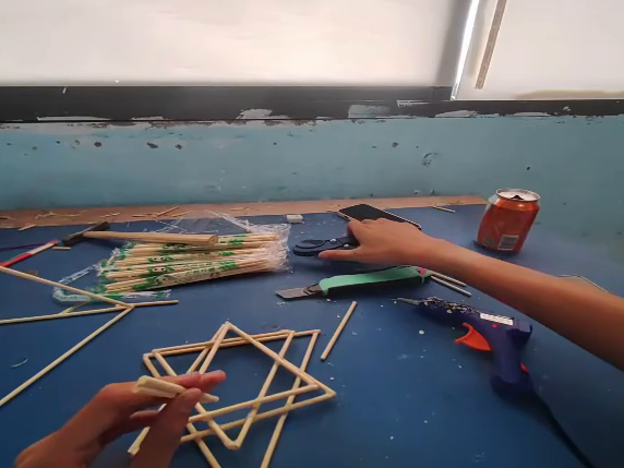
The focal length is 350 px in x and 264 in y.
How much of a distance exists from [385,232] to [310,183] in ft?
1.237

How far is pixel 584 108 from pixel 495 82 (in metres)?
0.224

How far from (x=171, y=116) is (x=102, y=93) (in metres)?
0.124

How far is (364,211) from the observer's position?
2.107ft

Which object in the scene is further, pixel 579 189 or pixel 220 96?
pixel 579 189

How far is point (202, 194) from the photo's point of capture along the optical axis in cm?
73.7

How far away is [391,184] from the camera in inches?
30.94

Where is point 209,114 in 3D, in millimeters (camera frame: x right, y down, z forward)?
(-194, -301, 637)

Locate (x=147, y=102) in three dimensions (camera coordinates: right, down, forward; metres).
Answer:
(-0.301, -0.321, 0.613)

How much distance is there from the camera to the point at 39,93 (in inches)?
23.02

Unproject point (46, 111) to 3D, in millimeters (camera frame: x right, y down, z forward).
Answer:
(-477, -292, 604)

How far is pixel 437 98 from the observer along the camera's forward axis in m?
0.672

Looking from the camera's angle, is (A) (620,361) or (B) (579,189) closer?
(A) (620,361)

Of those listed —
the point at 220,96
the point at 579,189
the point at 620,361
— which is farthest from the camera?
the point at 579,189

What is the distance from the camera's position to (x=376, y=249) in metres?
0.416

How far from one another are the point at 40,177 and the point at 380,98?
706 millimetres

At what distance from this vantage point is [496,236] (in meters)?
0.509

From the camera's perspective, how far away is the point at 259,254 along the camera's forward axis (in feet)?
1.553

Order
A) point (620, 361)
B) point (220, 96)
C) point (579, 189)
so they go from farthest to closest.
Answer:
point (579, 189) → point (220, 96) → point (620, 361)

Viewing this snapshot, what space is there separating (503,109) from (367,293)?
61.7cm

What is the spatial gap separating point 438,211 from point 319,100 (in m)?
0.361

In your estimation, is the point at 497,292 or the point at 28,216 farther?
the point at 28,216

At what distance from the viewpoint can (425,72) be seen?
630mm
